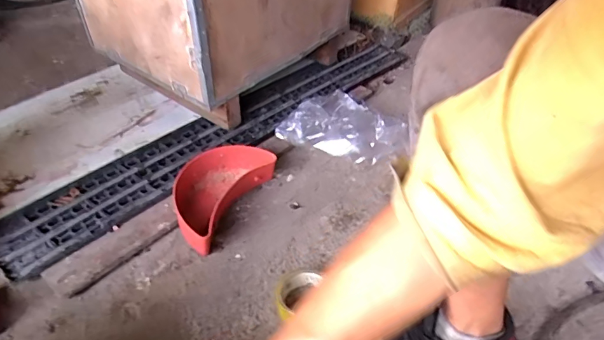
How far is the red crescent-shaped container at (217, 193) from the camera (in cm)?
87.6
